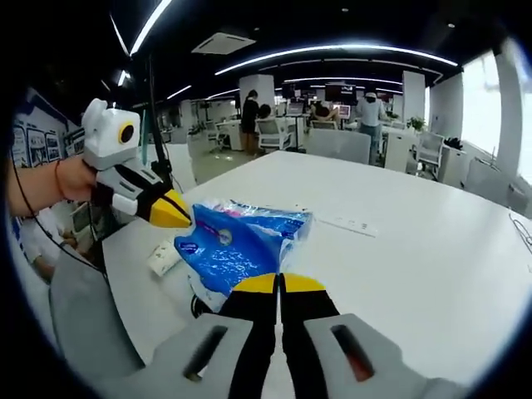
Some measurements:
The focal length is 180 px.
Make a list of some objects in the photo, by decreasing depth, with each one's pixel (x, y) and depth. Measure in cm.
white office chair: [217, 136]; 447.4 cm
computer monitor: [294, 109]; 333.0 cm
computer monitor: [344, 113]; 284.2 cm
white office chair: [271, 135]; 283.8 cm
computer monitor: [346, 94]; 266.7 cm
white office chair: [314, 124]; 243.9 cm
white office chair: [352, 146]; 103.3 cm
white power strip: [337, 221]; 48.5 cm
black cable: [198, 307]; 25.7 cm

